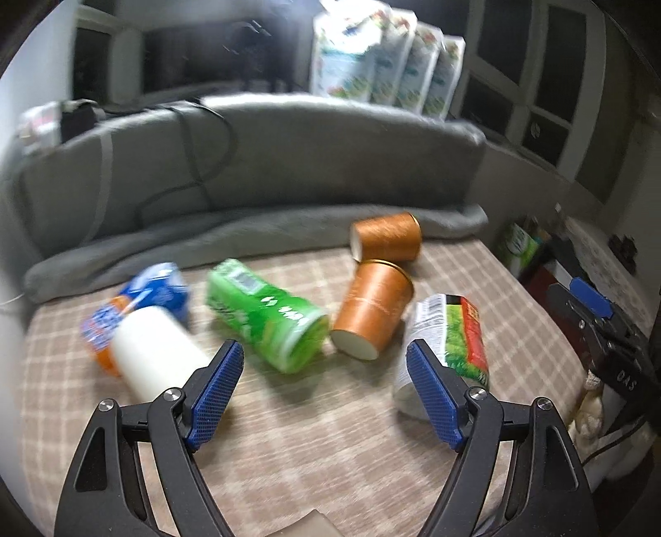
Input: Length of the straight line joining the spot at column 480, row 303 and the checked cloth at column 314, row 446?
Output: About 11.7 inches.
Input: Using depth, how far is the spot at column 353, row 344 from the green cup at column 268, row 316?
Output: About 3.2 inches, straight-line.
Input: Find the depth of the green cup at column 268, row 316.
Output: About 7.9 inches from the camera.
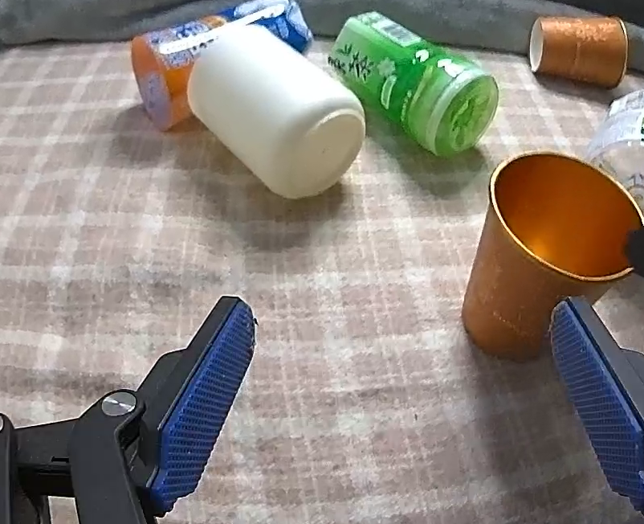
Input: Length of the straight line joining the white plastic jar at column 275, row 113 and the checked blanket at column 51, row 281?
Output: About 5.9 inches.
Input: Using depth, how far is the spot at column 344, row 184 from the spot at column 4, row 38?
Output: About 14.1 inches, straight-line.
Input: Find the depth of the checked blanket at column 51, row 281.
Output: About 9.3 inches from the camera.
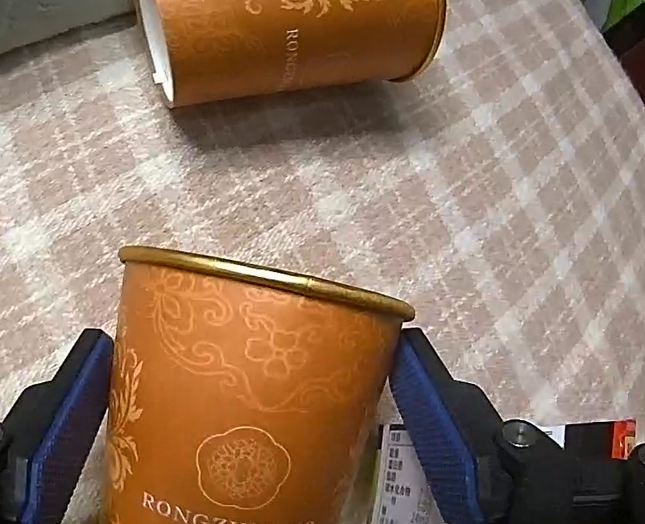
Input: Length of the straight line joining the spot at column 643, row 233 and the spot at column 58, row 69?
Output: About 11.9 inches.
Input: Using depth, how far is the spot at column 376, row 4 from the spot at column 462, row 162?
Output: About 3.6 inches, straight-line.
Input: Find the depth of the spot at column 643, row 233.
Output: About 9.8 inches from the camera.
